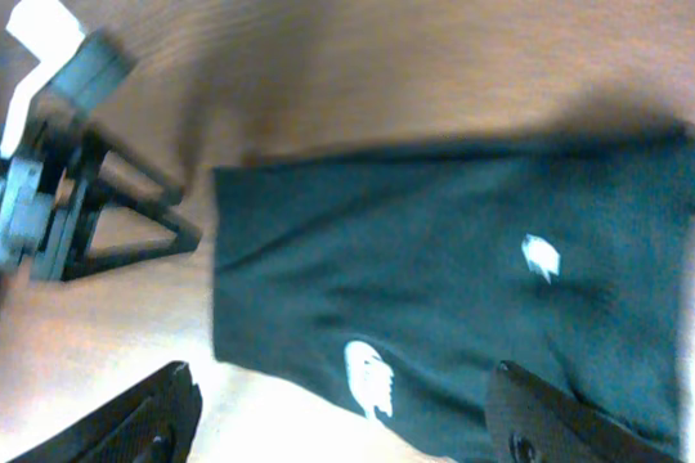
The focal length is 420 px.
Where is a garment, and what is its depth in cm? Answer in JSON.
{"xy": [465, 255], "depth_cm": 21.9}
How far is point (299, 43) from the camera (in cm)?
27.4
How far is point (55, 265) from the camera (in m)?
0.215
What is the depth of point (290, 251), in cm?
27.6
